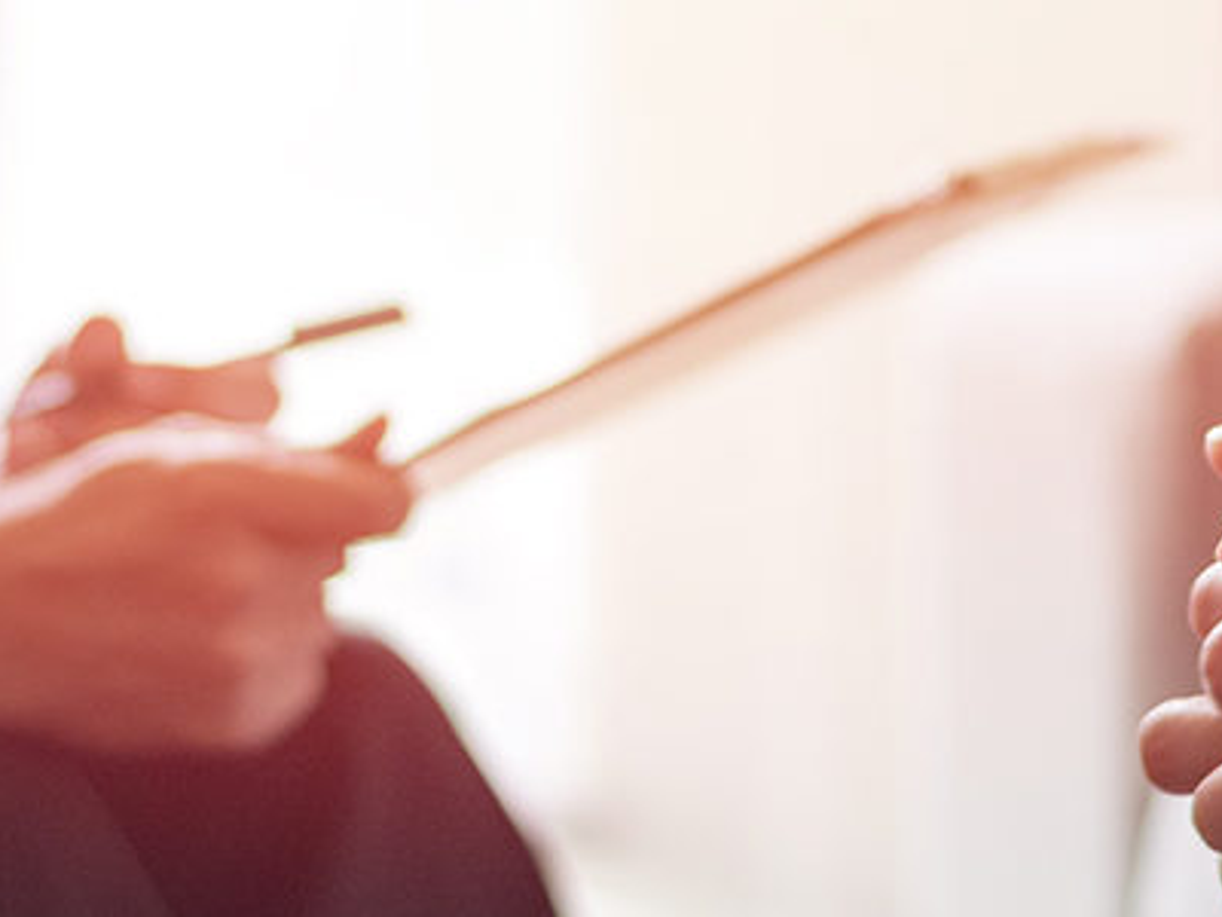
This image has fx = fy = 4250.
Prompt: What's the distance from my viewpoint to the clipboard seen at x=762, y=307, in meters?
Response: 1.22 m

